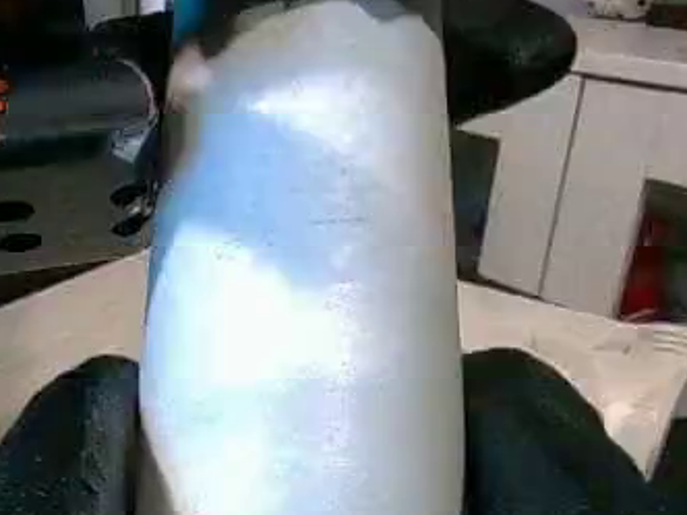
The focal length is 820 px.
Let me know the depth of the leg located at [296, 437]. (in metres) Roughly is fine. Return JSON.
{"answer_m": 0.08}
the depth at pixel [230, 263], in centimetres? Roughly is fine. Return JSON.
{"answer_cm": 9}
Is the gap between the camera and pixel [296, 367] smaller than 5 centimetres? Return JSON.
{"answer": false}
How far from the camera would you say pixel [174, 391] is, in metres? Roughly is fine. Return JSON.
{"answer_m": 0.09}
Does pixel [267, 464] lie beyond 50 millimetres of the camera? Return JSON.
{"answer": true}
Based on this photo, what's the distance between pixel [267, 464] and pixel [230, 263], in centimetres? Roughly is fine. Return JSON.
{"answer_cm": 2}
